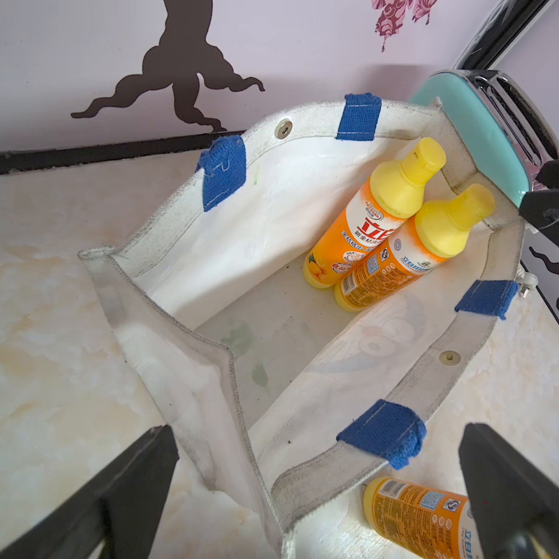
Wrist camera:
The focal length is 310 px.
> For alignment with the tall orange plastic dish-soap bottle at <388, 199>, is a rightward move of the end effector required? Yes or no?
yes
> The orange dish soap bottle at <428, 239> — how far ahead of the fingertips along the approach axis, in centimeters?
20.3
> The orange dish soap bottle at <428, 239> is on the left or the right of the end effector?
right
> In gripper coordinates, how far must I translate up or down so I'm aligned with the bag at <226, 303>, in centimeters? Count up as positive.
-11.7
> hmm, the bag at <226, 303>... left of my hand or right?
left
